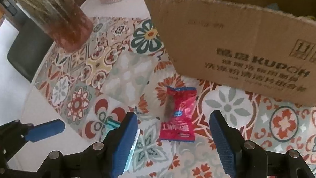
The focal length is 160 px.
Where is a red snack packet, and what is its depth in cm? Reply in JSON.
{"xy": [178, 115], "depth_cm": 20.3}
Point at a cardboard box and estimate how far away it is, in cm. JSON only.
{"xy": [261, 50], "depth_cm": 12.8}
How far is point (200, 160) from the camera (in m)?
0.194
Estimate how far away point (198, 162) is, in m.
0.194
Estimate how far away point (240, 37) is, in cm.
12.6
